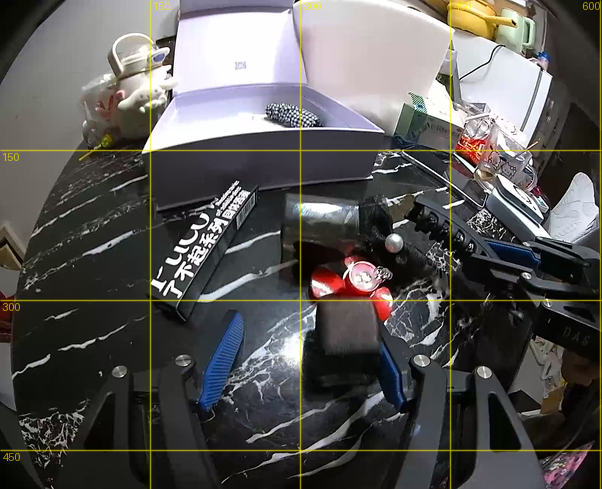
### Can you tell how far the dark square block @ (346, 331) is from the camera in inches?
around 3.5 inches

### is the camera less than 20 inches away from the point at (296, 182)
yes

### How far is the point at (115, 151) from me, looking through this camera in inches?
around 10.1 inches

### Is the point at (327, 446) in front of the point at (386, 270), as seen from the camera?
yes

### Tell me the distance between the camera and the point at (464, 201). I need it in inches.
around 9.8 inches

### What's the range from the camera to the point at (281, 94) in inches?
around 12.5 inches

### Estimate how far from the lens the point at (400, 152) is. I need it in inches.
around 12.0 inches

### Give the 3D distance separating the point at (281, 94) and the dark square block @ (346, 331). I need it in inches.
around 14.9 inches

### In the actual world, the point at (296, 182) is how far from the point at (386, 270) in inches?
around 5.0 inches

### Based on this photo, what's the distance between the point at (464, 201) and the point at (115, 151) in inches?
around 20.9 inches

